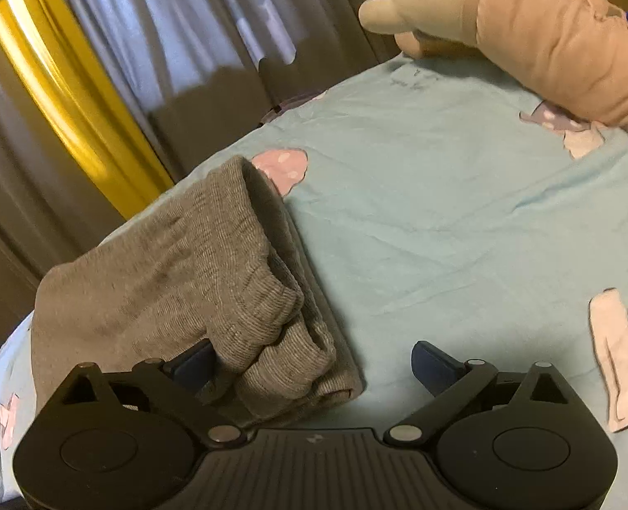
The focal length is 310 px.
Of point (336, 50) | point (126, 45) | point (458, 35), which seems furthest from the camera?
point (336, 50)

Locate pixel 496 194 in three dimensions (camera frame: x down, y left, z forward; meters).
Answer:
(-0.045, -0.131, 0.193)

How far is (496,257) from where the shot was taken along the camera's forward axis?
0.165 metres

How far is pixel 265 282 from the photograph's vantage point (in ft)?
0.419

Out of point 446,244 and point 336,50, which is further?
point 336,50

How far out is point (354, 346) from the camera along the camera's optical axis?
16.8 cm

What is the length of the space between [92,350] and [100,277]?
6.7 centimetres

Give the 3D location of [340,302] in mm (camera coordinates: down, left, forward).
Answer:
(30, -16, 192)

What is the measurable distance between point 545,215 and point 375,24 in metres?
0.347

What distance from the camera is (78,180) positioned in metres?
0.896

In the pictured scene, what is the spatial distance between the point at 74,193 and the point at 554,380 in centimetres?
131.9

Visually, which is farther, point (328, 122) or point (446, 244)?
point (328, 122)

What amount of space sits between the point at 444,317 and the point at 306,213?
0.487ft

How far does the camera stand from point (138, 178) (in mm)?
972

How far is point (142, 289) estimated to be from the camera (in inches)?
7.54

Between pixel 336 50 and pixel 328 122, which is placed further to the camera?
pixel 336 50

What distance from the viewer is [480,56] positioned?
0.328 meters

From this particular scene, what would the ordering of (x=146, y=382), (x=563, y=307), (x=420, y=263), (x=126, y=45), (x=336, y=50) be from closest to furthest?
(x=146, y=382) < (x=563, y=307) < (x=420, y=263) < (x=126, y=45) < (x=336, y=50)

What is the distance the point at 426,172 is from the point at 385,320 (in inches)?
5.31

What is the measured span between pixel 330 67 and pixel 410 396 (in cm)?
123.6

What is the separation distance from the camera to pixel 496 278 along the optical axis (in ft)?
0.515

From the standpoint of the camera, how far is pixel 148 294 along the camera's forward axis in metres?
0.188

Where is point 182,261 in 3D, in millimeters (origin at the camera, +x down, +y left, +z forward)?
(3, 81, 179)
